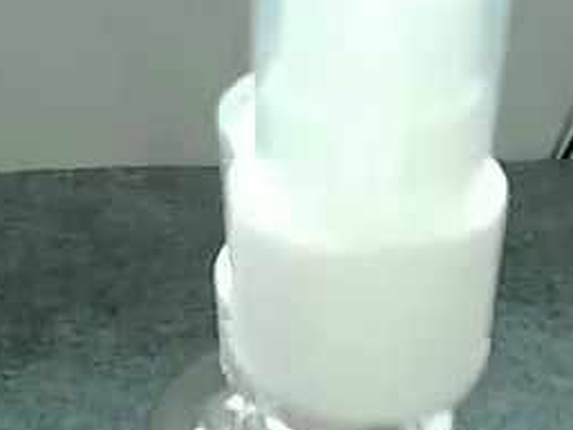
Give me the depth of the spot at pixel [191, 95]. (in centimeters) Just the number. 36.6
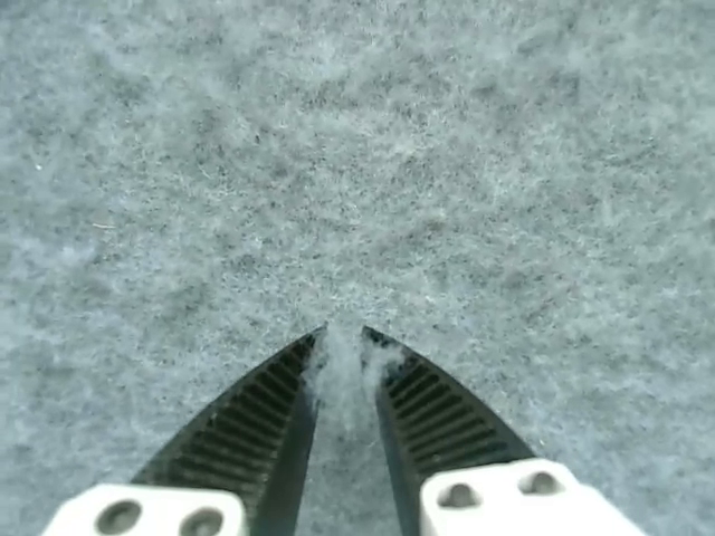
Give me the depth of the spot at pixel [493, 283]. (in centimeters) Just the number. 13.9
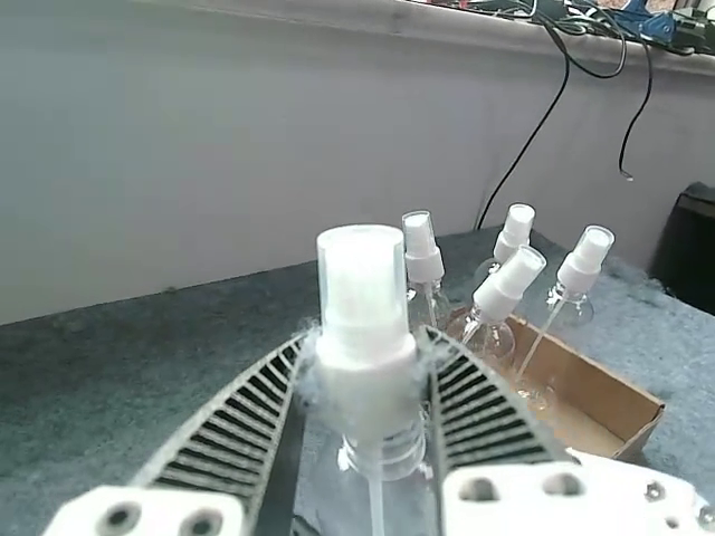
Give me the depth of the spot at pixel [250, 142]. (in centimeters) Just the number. 53.0
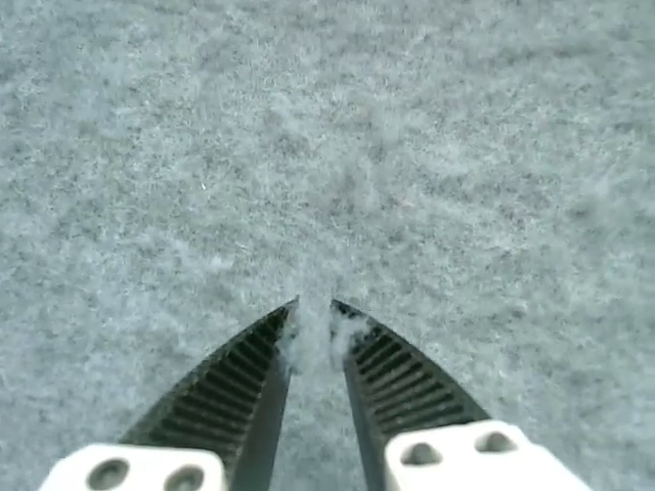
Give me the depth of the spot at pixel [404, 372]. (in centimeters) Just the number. 10.1
